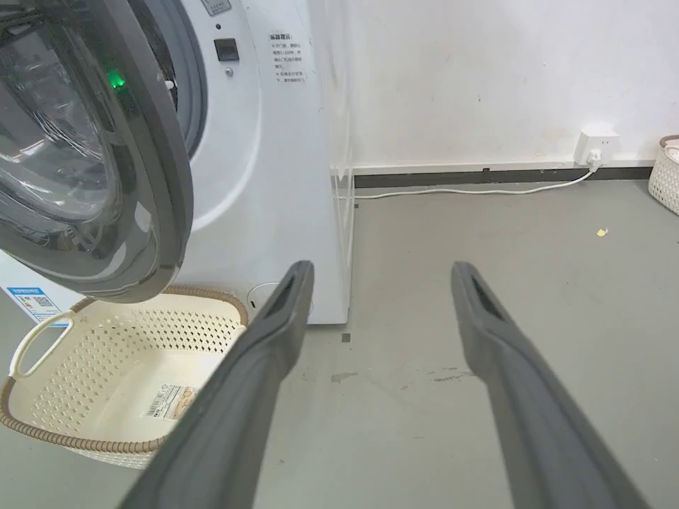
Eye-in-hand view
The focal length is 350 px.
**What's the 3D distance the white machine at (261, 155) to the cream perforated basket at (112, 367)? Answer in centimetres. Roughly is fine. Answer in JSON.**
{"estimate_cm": 48}

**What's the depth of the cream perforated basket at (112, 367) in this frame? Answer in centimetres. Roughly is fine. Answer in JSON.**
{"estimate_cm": 63}

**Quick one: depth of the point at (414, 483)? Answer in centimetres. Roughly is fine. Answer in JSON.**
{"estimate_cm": 47}

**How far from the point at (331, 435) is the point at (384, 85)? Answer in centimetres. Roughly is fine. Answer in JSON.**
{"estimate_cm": 80}

